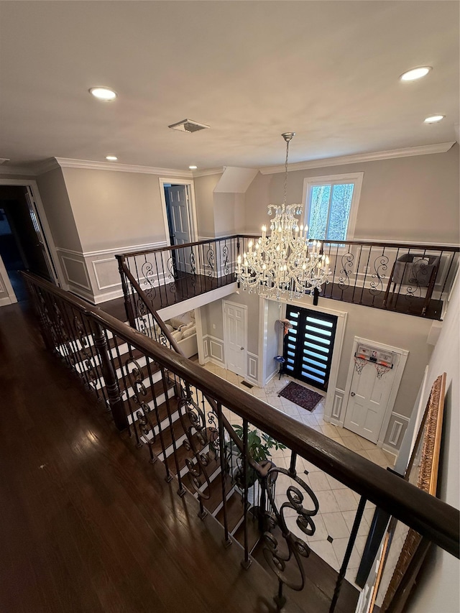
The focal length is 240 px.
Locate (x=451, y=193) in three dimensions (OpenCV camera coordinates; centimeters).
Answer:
(325, -165, 357)

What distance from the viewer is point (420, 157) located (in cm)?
370

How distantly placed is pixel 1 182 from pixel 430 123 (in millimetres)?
6245

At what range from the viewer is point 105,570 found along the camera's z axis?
104cm

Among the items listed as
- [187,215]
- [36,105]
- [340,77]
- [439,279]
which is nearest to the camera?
[340,77]

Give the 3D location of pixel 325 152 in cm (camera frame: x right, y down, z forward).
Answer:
(150, -241, 381)

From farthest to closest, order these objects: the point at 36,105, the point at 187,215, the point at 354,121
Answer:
the point at 187,215 > the point at 354,121 > the point at 36,105

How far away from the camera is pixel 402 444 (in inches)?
121

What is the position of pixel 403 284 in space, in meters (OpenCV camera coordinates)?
(2.96, -0.38, 4.15)

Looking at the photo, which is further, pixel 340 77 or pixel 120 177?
pixel 120 177

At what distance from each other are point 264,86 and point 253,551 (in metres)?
3.14

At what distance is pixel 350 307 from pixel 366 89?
3.19 m

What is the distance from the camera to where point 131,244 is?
189 inches

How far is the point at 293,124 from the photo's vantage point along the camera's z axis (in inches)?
93.8

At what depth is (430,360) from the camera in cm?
347

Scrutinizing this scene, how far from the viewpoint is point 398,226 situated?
4094mm

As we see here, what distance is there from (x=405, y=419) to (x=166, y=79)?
17.7 feet

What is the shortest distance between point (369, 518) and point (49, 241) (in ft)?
23.8

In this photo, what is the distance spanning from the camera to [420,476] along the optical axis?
47.9 inches

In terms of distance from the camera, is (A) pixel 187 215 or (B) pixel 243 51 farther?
(A) pixel 187 215

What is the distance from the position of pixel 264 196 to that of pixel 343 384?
171 inches

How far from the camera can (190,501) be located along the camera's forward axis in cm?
130

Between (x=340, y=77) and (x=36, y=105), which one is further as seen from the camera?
(x=36, y=105)
